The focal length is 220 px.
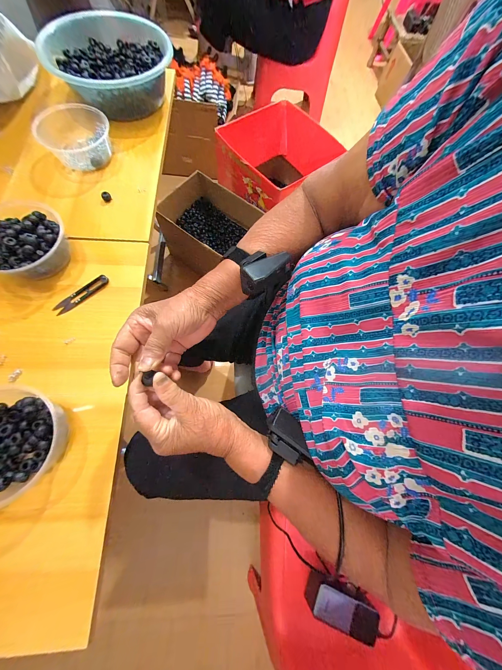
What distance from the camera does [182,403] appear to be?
0.789 feet

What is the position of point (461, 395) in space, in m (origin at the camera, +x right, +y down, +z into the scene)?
(0.120, 0.035, 0.125)

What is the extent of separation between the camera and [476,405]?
121mm

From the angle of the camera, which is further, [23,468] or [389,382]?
[23,468]

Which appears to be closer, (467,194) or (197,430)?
(467,194)

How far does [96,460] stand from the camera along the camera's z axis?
0.326 m

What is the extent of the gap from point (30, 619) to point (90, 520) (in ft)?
0.347

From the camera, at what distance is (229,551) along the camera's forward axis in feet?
2.821

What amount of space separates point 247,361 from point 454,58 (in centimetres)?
42.8

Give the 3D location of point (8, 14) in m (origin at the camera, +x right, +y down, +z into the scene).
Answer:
(-1.352, -1.785, 1.224)

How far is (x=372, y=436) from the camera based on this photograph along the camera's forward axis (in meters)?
0.171

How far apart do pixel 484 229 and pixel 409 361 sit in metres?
0.082

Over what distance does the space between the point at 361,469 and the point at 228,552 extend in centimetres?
103.1

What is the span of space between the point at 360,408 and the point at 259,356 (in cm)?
17.3

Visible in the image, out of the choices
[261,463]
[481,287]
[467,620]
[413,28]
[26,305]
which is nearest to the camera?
[481,287]

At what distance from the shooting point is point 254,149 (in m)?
0.923

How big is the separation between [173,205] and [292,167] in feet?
1.966

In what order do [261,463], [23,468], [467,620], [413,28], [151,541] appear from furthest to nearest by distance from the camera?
[413,28] → [151,541] → [23,468] → [261,463] → [467,620]

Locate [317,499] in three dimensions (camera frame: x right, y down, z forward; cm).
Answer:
(6.8, 17.1, 22.8)

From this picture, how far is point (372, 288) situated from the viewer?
174 millimetres

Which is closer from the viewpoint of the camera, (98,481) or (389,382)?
(389,382)

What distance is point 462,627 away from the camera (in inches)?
5.77

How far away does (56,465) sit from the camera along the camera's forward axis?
0.315m
